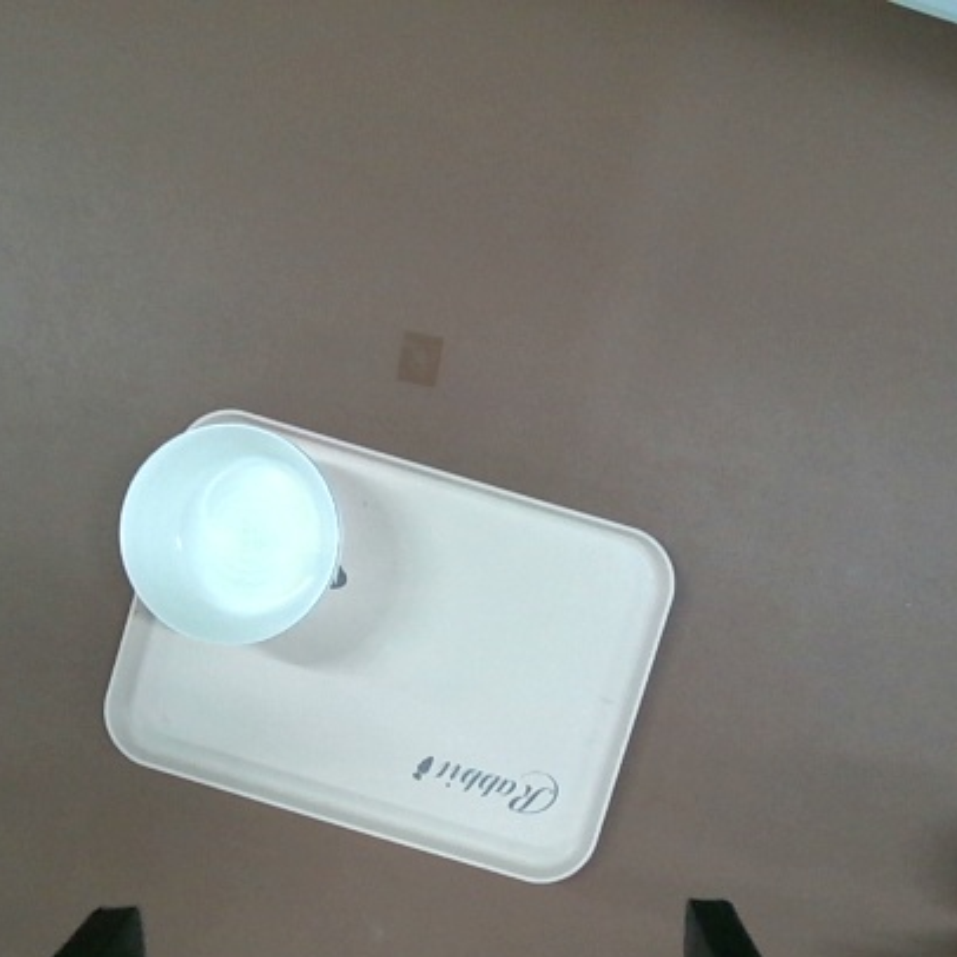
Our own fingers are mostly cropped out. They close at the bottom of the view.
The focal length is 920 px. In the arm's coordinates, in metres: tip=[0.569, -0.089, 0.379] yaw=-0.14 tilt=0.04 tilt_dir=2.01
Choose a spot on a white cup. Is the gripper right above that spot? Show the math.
White cup: pixel (229, 531)
Spot straight below the gripper: (474, 644)
Error right in the image: about -0.141 m
Error up in the image: about 0.070 m
Image right, in the arm's axes = (cos(yaw), sin(yaw)) = (cos(-0.14), sin(-0.14)) = (0.990, -0.140)
Image up, in the arm's axes = (-sin(yaw), cos(yaw)) = (0.140, 0.990)
Move = error right * image right + error up * image up = -0.141 * (0.990, -0.140) + 0.070 * (0.140, 0.990) = (-0.130, 0.089) m
Goal = tip + move = (0.569, -0.089) + (-0.130, 0.089) = (0.439, 0.000) m
Length of the move = sqrt((-0.130)^2 + 0.089^2) = 0.158 m
Lined up (within 0.02 m)? 0.158 >= 0.02, so no
